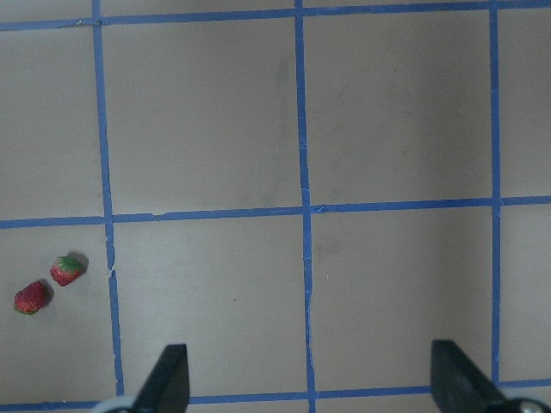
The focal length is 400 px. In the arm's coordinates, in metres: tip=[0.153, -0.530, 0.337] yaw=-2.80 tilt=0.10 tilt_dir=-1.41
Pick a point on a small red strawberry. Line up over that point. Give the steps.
Small red strawberry: at (33, 297)
Where the gripper would land: (285, 253)
Gap right in the picture ≈ -0.302 m
Gap up in the picture ≈ -0.042 m
Picture right, in the arm's axes = (cos(yaw), sin(yaw)) = (cos(-2.80), sin(-2.80)) = (-0.942, -0.335)
Picture up, in the arm's axes = (-sin(yaw), cos(yaw)) = (0.335, -0.942)
Move = gap right × picture right + gap up × picture up = -0.302 × (-0.942, -0.335) + (-0.042) × (0.335, -0.942) = (0.270, 0.141) m
Target = tip + move = (0.153, -0.530) + (0.270, 0.141) = (0.423, -0.389) m
Length of the move = √(0.270² + 0.141²) = 0.305 m
Lined up before the move (within 0.02 m)? 0.305 ≥ 0.02, so no
